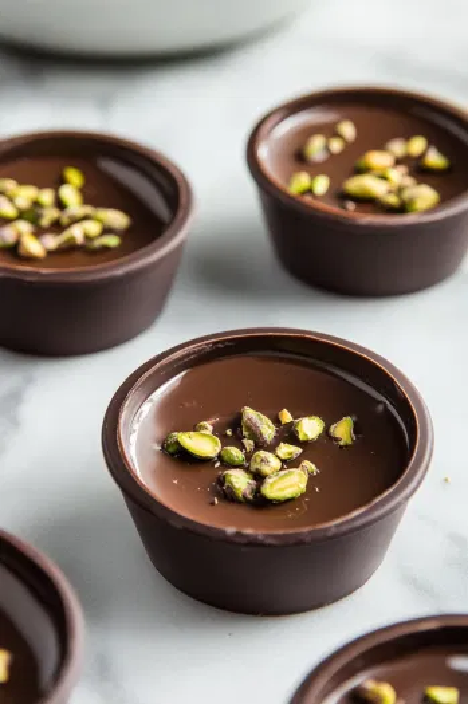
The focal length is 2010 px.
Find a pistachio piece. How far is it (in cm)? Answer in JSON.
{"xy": [284, 486], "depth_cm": 44.6}
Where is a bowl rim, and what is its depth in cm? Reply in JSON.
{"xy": [266, 537], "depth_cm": 42.8}
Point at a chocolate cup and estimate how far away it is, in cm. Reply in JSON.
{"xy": [284, 551], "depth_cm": 43.0}
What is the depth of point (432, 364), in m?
0.526
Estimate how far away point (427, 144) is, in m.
0.572
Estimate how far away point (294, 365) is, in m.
0.483
